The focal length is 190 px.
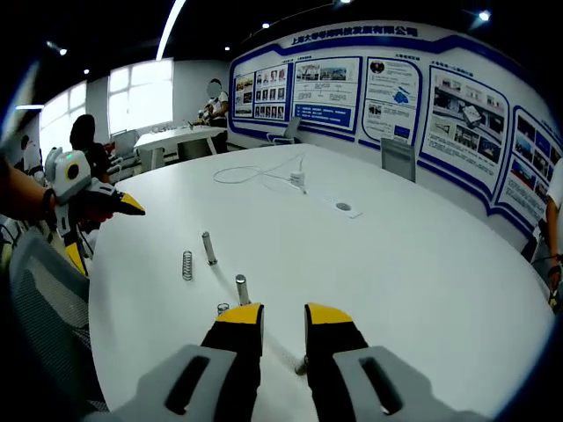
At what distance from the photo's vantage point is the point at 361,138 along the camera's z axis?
2011mm

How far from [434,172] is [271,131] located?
282.4 centimetres

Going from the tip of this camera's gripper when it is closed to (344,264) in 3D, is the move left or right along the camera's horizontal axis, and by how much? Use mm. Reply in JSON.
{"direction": "right", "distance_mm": 95}

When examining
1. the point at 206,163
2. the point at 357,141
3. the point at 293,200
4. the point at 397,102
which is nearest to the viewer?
the point at 293,200

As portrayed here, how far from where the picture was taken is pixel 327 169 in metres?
0.735

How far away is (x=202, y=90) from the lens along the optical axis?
3452 millimetres

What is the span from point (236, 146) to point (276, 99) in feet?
6.618

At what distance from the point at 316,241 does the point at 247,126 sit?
13.623 ft

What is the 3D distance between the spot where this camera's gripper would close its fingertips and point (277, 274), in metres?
0.144

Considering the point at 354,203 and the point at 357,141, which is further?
the point at 357,141

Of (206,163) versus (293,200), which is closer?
(293,200)

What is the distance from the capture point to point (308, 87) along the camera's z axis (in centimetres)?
224.5

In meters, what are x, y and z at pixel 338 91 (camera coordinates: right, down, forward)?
(0.694, -1.640, 1.948)

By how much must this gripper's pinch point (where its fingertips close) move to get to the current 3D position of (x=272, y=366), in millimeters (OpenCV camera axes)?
(-18, 98, 26)

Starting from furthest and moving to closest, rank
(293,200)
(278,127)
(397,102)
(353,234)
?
1. (278,127)
2. (397,102)
3. (293,200)
4. (353,234)

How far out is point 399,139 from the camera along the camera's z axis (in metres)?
1.630

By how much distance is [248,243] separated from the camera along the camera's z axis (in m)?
0.322

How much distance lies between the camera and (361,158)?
211.4 cm

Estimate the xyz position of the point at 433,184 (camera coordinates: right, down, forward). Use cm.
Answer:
(158.9, -35.6, 149.9)

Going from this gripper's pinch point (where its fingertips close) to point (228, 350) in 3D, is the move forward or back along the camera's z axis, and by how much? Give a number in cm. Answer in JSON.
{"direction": "back", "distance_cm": 7.1}

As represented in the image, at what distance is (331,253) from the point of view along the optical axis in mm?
314

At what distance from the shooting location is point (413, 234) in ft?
1.242

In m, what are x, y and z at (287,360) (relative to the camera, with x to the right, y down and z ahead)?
(0.002, 0.156, 0.159)

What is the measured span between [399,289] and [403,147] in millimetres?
1449

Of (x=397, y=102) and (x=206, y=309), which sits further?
(x=397, y=102)

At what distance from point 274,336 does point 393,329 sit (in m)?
0.160

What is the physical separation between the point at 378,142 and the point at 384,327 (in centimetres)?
217.9
